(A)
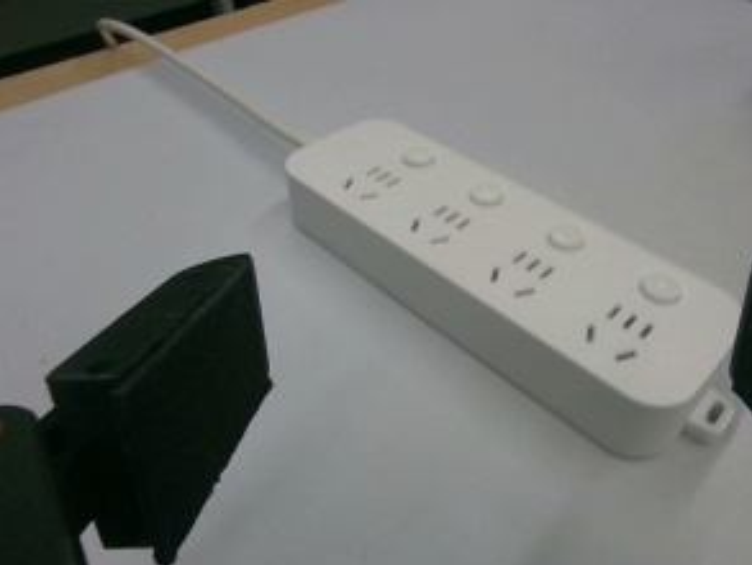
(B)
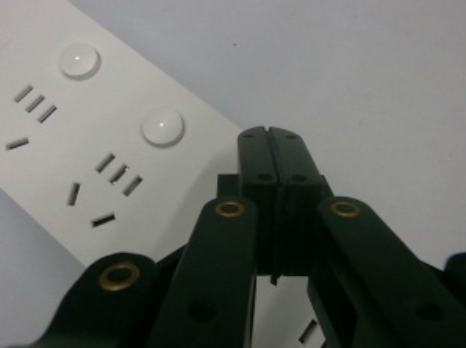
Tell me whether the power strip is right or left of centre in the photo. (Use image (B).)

Left.

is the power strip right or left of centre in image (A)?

Right.

